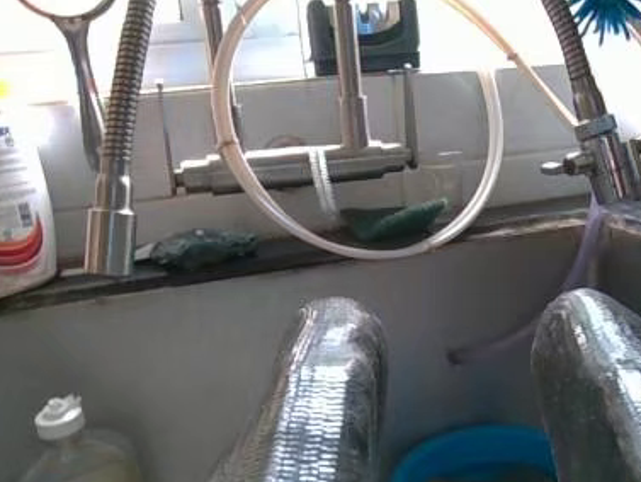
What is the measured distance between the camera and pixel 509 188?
1.990 feet

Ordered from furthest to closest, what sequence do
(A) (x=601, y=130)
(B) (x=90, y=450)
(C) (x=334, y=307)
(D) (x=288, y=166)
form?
(D) (x=288, y=166) > (B) (x=90, y=450) > (A) (x=601, y=130) > (C) (x=334, y=307)

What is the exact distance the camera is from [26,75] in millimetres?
557

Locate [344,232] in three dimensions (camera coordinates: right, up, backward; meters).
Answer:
(0.020, 0.006, -0.562)

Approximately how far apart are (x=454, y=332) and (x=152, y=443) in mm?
258

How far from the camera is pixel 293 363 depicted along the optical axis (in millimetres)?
77

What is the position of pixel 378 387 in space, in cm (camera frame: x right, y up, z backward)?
(0.7, -1.8, -8.3)

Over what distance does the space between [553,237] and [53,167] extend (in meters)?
0.405

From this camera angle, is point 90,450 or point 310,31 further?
point 310,31

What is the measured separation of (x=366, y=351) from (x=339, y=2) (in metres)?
0.488

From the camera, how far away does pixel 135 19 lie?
0.377m

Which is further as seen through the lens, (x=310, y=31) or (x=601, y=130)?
(x=310, y=31)

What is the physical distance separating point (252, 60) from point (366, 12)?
10.3cm

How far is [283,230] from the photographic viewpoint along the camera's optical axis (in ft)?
1.841

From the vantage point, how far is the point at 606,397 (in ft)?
0.224

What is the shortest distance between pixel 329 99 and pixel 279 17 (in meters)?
0.079

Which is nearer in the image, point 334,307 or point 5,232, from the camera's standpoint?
point 334,307

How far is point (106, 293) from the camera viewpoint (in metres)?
0.515

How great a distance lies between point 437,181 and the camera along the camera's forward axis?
0.578 m

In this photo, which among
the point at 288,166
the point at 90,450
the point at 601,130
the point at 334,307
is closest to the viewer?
the point at 334,307

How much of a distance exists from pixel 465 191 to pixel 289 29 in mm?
198

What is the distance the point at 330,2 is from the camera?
572mm

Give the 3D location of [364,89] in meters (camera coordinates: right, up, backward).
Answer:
(0.037, 0.122, -0.564)
